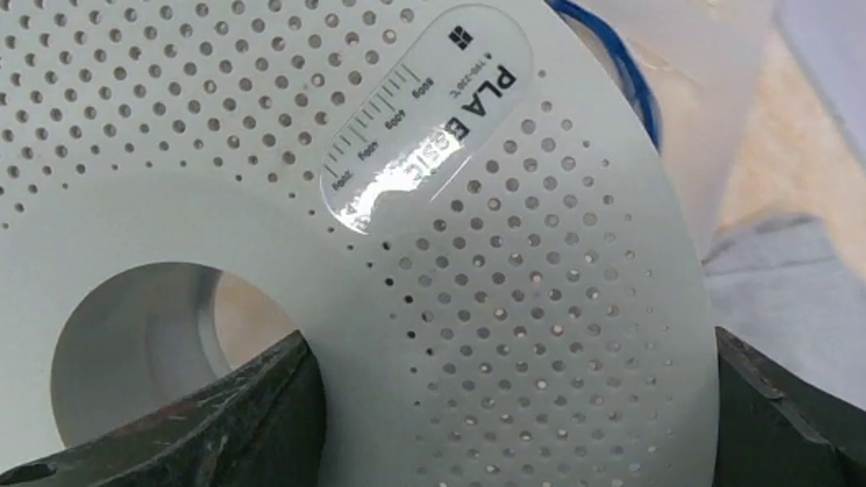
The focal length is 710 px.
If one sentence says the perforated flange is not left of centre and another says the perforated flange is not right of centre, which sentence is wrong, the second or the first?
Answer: The first.
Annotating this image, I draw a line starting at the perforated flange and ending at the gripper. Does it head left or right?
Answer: Right.
